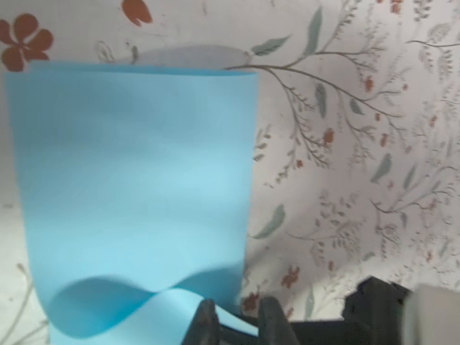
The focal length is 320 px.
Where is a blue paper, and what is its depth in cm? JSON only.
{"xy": [134, 139], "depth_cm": 12.9}
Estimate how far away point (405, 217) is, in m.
0.327
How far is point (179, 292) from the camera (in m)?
0.160
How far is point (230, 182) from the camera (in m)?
0.165
